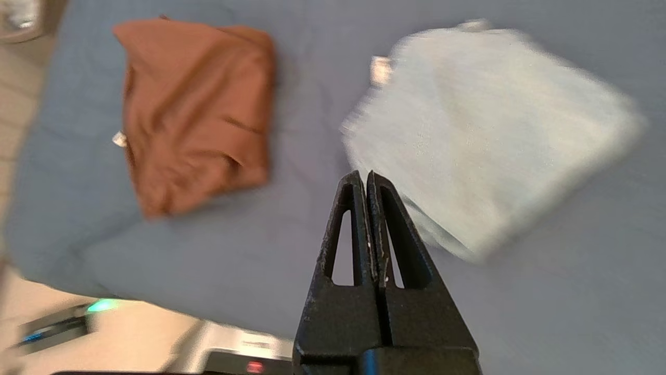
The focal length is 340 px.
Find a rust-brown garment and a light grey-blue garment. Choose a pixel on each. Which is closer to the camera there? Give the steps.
Rust-brown garment: pixel (200, 65), depth ~ 47.3 cm
Light grey-blue garment: pixel (489, 126), depth ~ 34.2 cm
Comparison: 34.2 < 47.3
Answer: light grey-blue garment
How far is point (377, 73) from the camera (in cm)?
46.3
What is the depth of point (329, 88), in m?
0.487
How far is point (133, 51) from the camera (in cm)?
47.1
